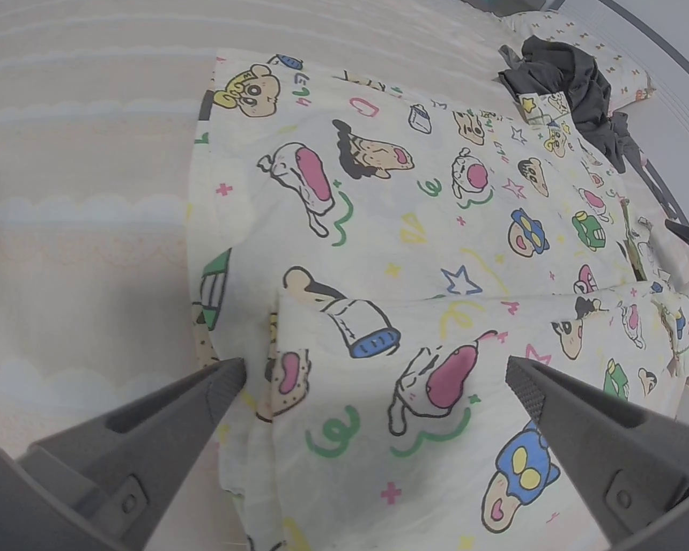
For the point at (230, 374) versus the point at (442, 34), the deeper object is the point at (442, 34).
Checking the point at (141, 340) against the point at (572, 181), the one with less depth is the point at (141, 340).
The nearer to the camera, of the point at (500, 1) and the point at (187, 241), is the point at (187, 241).
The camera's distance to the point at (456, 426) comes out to 10.4 cm.
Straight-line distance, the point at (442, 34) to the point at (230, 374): 57.3 cm.
